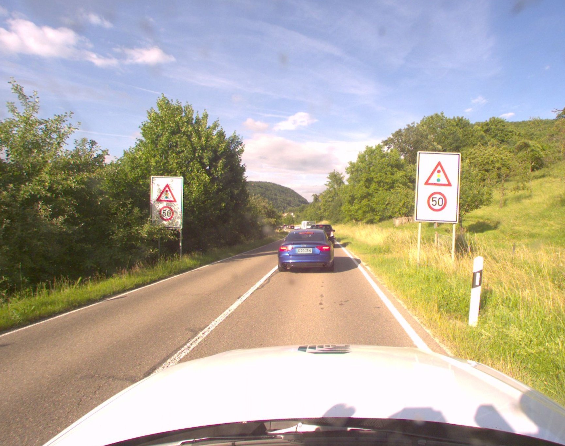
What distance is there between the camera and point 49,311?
6.16 m

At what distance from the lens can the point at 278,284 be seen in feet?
26.8

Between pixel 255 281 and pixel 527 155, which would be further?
pixel 527 155

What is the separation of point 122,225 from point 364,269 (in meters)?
8.54

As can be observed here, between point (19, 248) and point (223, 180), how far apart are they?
1150cm

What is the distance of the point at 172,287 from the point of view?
8.26 metres

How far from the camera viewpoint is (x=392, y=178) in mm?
43555

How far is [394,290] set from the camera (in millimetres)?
6838

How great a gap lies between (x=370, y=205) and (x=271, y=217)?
14793 mm

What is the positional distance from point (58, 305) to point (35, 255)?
430cm

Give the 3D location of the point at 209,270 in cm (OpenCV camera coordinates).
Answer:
(-240, 162, 1129)

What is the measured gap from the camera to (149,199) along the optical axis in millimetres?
15484

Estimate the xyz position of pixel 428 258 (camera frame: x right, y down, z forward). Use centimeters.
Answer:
(443, 105, 914)

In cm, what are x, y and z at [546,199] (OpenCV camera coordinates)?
(2464, -219, 2696)

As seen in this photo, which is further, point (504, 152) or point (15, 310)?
point (504, 152)

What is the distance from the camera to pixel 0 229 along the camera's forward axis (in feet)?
26.6

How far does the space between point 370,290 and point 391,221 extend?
36298 mm

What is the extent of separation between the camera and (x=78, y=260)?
35.1 ft

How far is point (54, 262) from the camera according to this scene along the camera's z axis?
37.2ft

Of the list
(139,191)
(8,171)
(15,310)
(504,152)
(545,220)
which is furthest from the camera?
(504,152)

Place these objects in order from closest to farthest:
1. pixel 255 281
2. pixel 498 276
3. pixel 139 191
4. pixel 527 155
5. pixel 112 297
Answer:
pixel 498 276 < pixel 112 297 < pixel 255 281 < pixel 139 191 < pixel 527 155

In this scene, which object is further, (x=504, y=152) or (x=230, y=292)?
(x=504, y=152)

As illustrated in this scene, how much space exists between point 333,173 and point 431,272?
7274 cm
